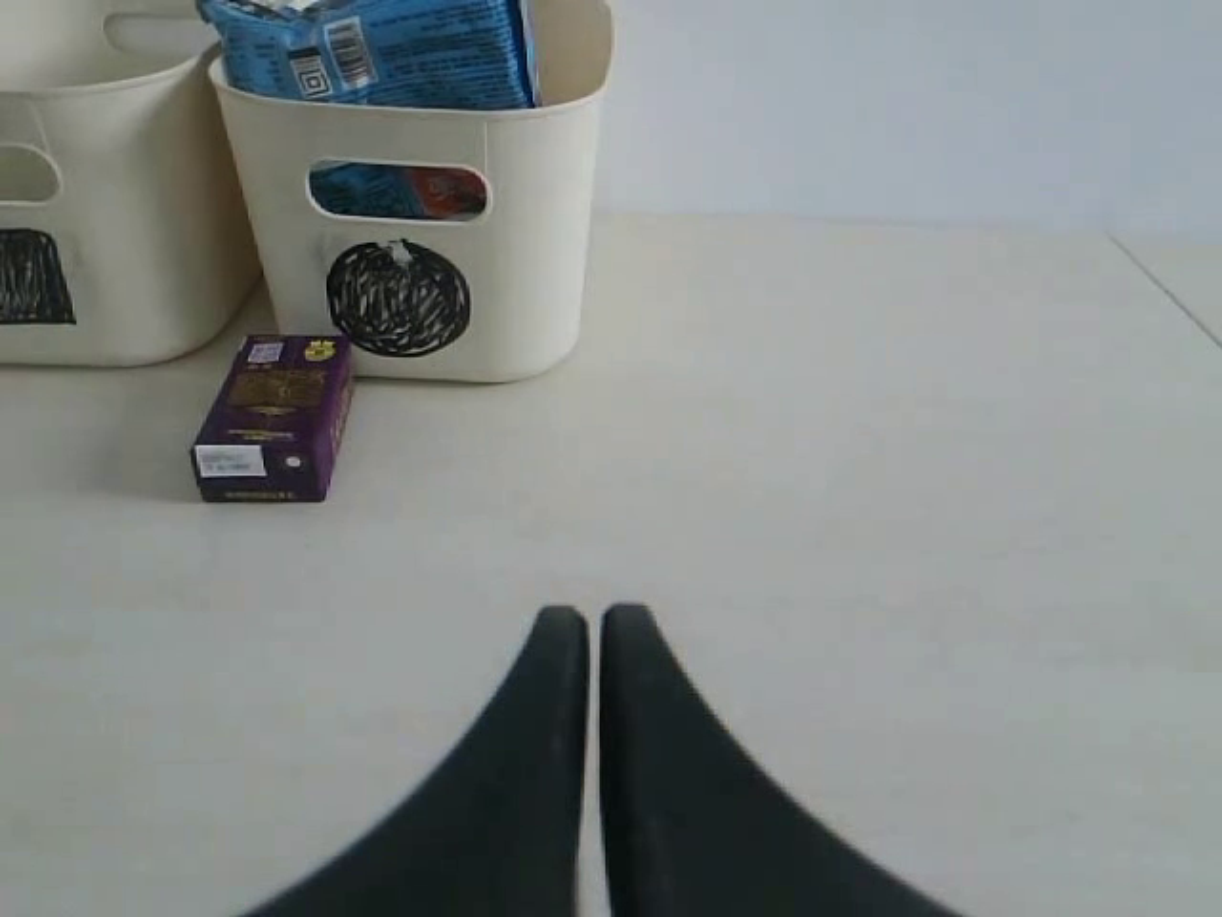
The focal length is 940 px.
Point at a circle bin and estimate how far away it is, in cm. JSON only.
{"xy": [493, 316], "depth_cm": 44.7}
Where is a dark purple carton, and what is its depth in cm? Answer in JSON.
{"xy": [264, 447], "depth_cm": 38.2}
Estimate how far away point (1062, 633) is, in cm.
35.4
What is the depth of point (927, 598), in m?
0.366
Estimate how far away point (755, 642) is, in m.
0.344
